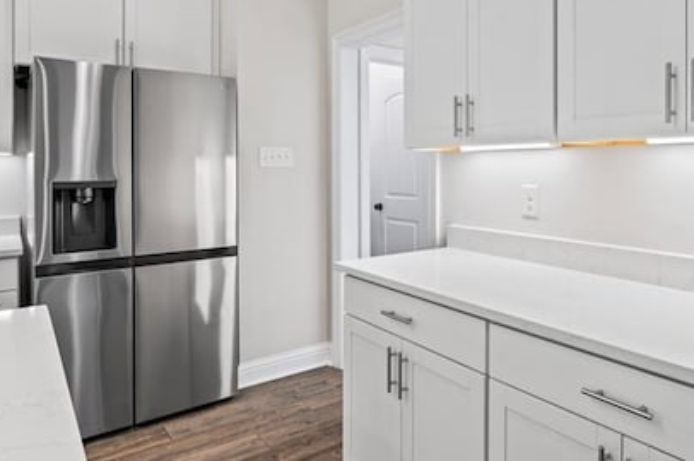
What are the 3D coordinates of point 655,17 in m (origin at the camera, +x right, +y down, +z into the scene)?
(0.79, -0.54, 1.32)

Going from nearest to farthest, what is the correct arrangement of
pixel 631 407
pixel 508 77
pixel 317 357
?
pixel 631 407
pixel 508 77
pixel 317 357

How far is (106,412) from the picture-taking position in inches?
109

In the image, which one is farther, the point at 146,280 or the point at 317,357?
the point at 317,357

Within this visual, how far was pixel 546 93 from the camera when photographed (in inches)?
64.1

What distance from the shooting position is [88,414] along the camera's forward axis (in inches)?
108

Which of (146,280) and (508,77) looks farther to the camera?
(146,280)

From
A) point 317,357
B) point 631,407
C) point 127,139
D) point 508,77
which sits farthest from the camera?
point 317,357

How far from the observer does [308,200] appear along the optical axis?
11.4 feet

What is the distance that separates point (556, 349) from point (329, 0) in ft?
9.17

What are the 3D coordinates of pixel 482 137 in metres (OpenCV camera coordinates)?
(0.48, -0.33, 1.87)

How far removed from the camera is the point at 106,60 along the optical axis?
9.74 ft

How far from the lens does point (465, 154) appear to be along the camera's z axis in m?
2.37

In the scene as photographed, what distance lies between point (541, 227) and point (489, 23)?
30.6 inches

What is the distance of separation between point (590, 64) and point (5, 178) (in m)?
2.99

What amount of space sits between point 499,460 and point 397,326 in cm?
52

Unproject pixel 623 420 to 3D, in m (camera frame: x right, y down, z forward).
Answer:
(0.57, 0.39, 1.13)

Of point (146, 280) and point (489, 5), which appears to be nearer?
point (489, 5)

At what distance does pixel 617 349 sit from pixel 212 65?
9.29ft

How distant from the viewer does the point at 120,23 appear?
9.78ft

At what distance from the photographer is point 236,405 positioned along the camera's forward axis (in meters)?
3.08

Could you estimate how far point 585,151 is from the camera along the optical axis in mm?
1859

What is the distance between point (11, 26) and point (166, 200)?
1111 mm
